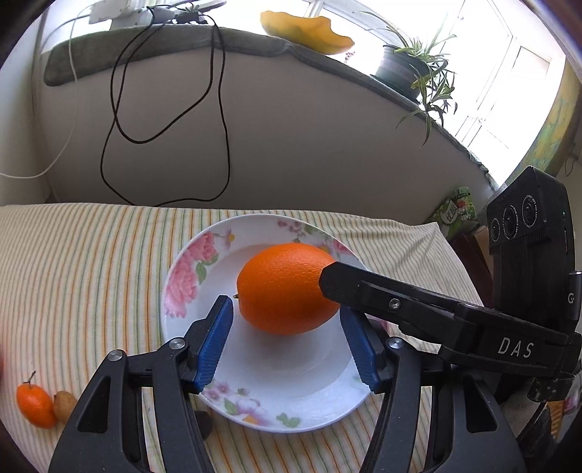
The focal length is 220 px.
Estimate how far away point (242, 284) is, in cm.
13.4
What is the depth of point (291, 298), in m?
0.125
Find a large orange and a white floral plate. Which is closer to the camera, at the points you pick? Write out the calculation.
Large orange: at (287, 287), depth ~ 12.5 cm
White floral plate: at (189, 277), depth ~ 15.0 cm
Comparison: 12.5 < 15.0
Closer to the camera: large orange
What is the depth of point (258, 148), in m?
0.387
